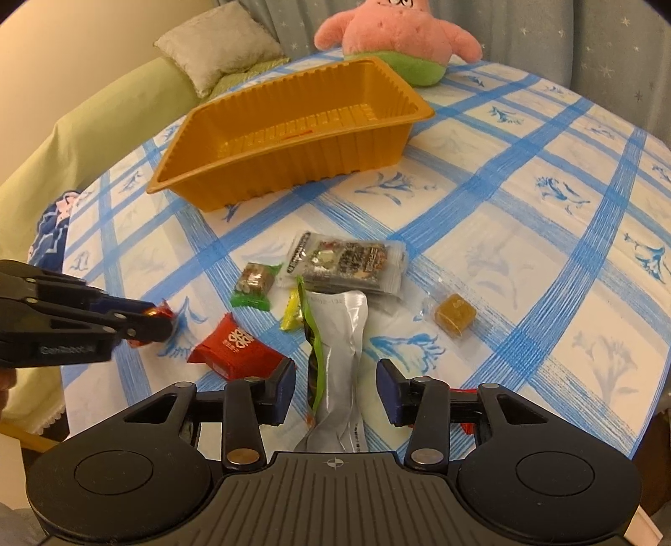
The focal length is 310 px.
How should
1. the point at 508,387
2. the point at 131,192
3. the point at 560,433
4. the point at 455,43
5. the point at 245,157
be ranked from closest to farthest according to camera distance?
1. the point at 560,433
2. the point at 508,387
3. the point at 245,157
4. the point at 455,43
5. the point at 131,192

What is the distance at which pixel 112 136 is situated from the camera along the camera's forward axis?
950 millimetres

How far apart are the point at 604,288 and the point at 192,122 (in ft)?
1.59

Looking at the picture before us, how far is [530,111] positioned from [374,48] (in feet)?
0.78

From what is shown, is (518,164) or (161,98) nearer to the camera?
(518,164)

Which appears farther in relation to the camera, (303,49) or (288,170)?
(303,49)

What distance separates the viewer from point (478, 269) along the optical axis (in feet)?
0.68

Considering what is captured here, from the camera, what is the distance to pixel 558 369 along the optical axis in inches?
6.08

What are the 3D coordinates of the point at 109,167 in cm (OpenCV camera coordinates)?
(-96.6, -52.8, 101.2)

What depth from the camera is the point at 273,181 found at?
0.939 feet

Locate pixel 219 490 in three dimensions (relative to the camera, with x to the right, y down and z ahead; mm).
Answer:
(-21, 36, 46)

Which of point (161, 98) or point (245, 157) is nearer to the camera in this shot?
point (245, 157)

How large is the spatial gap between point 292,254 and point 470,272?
0.13 meters

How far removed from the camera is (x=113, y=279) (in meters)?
0.28

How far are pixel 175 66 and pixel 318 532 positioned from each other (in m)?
1.51

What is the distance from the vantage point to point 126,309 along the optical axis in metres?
0.20

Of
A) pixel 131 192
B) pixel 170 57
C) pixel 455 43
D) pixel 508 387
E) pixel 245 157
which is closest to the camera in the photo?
pixel 508 387

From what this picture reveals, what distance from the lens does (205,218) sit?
303 mm

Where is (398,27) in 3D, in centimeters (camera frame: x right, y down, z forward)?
(8.5, -35.4, 30.5)

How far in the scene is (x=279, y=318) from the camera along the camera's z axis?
0.22 metres

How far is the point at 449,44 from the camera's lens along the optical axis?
0.33 m

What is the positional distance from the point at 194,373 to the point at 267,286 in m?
0.08

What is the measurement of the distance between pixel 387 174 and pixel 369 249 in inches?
4.62
